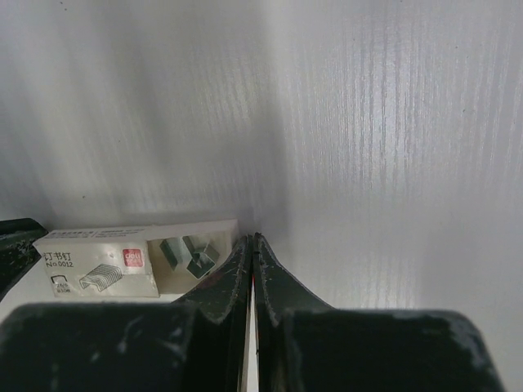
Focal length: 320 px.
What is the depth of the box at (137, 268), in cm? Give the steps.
True span ≈ 3.2 cm
Edges: (135, 227), (139, 295)
Span in the image = √((139 − 135)² + (295 − 227)²) = 68 px
Distance = focal length × true span / span in the image = 320 × 3.2 / 68 = 15.1 cm
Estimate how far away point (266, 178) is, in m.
0.139
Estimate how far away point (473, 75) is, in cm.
11.7
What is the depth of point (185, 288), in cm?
14.8
